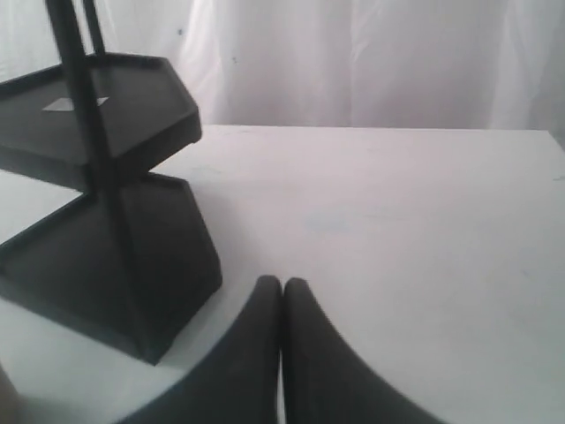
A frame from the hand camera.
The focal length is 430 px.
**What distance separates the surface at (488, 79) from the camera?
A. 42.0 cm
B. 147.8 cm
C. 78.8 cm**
C. 78.8 cm

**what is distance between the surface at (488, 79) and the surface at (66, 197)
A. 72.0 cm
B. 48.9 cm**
A. 72.0 cm

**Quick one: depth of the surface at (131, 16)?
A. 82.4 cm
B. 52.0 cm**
A. 82.4 cm

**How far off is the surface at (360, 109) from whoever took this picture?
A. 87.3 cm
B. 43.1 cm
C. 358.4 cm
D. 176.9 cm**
A. 87.3 cm

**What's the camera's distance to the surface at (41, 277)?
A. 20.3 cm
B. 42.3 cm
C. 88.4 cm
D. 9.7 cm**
B. 42.3 cm

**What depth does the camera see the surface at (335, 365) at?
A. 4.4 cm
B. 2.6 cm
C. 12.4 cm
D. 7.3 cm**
D. 7.3 cm

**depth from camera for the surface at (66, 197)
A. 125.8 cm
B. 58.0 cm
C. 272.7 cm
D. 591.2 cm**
B. 58.0 cm

